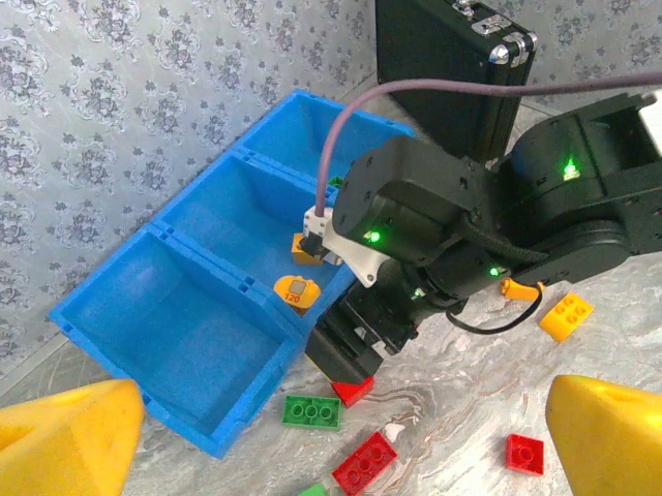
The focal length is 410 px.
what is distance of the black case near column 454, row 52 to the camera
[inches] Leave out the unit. 20.5
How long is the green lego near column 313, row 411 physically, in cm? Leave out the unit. 6.6
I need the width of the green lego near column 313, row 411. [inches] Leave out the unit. 1.3
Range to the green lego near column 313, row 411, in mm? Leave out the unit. 456
